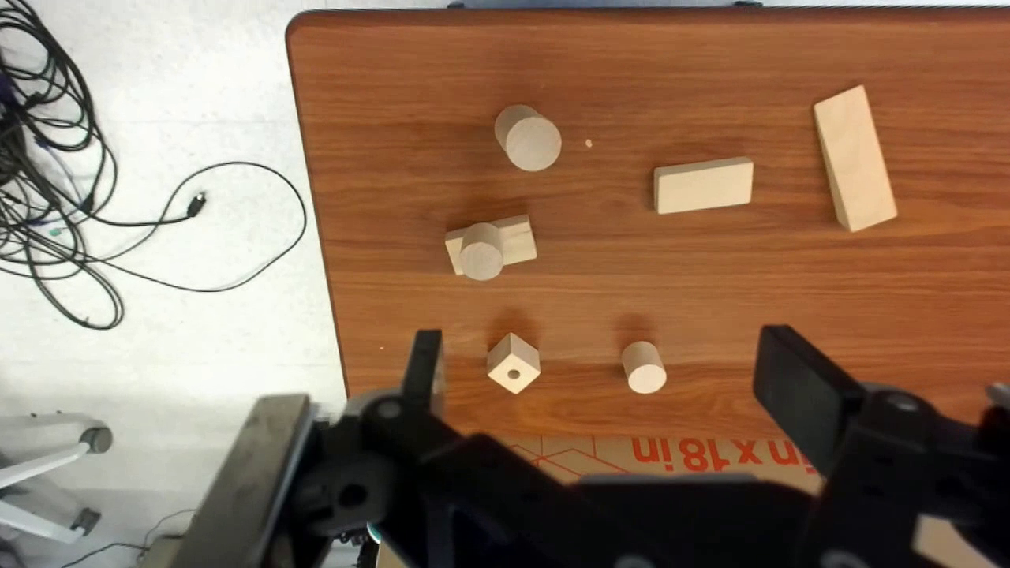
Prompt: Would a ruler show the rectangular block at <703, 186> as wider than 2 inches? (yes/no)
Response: no

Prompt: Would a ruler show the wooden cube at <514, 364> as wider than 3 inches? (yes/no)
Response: no

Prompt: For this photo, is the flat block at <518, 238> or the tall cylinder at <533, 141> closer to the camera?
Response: tall cylinder

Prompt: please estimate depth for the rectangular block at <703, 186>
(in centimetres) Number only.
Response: 38.4

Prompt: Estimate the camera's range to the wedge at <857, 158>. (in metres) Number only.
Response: 0.373

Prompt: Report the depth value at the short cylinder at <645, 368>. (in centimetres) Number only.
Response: 44.0

